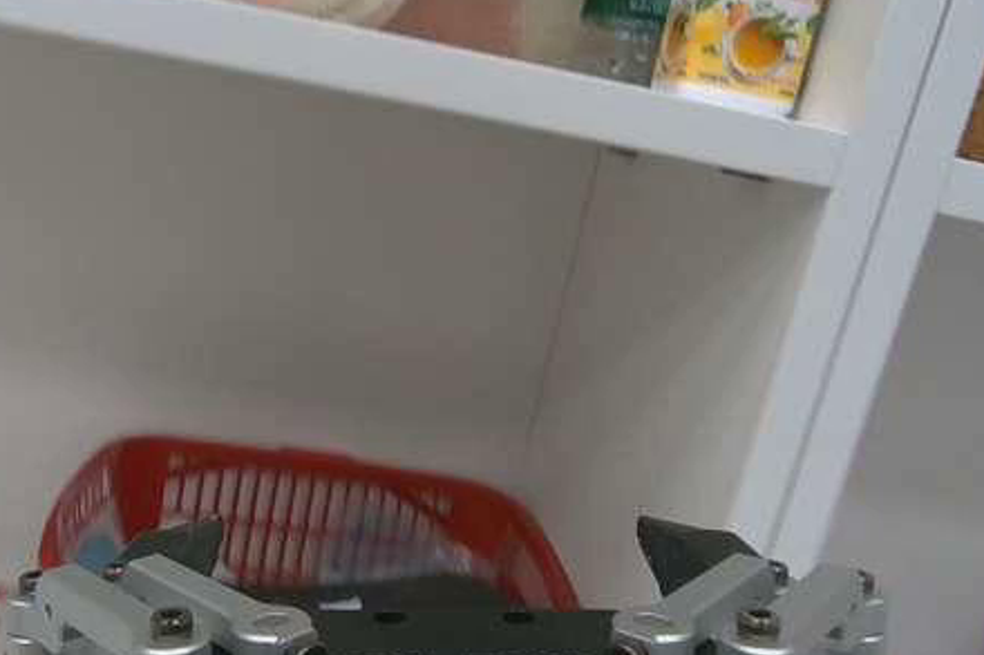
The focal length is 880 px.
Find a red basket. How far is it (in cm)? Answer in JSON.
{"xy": [314, 517], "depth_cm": 53.4}
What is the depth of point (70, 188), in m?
0.48
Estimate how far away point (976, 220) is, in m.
0.28
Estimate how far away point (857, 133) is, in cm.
27.2
